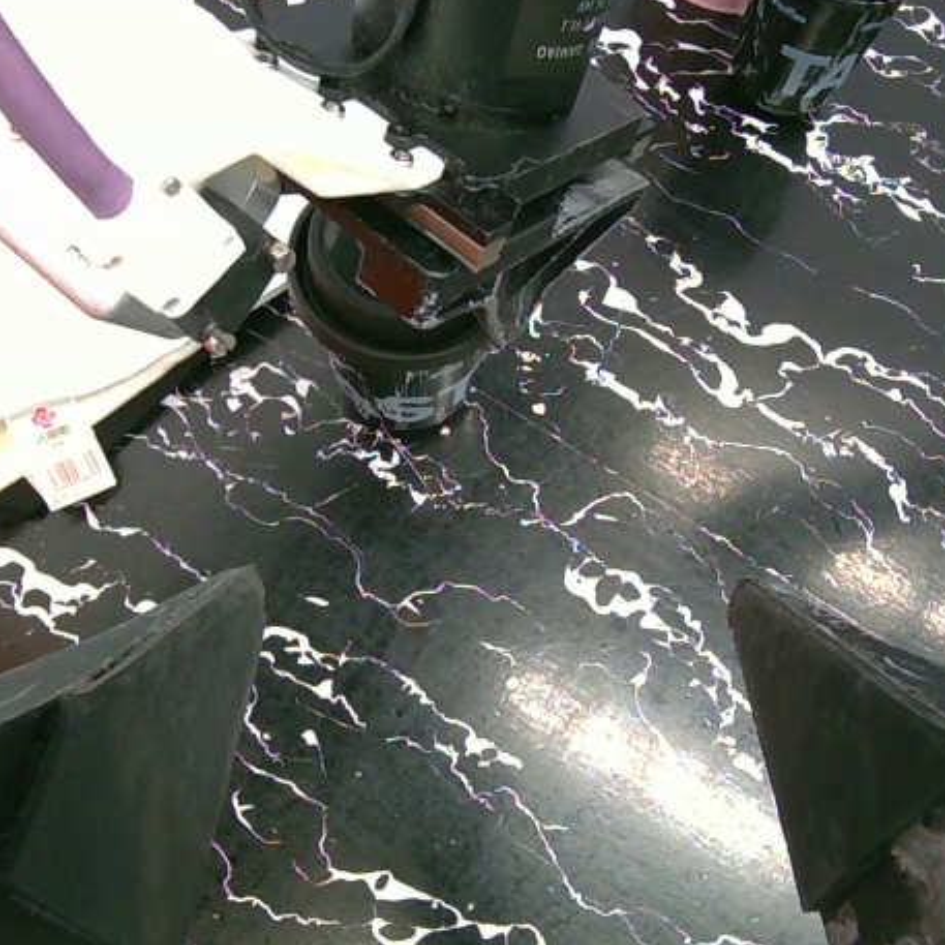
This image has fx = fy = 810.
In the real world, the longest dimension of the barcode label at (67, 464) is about 4.5cm.
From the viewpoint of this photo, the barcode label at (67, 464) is 35.9cm away.
